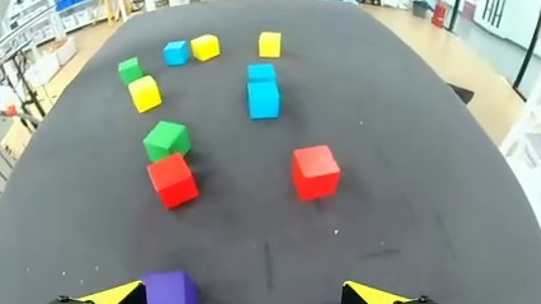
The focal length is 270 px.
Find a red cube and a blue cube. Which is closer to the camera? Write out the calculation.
Red cube: pixel (315, 169), depth ~ 20.2 cm
Blue cube: pixel (264, 93), depth ~ 26.7 cm
Depths: 20.2 < 26.7
Closer to the camera: red cube
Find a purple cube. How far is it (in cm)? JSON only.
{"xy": [171, 289], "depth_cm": 14.9}
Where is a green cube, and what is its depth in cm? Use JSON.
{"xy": [167, 138], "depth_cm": 23.1}
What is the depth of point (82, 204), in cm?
22.7
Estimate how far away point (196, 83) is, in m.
0.340
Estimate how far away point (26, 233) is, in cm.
20.6
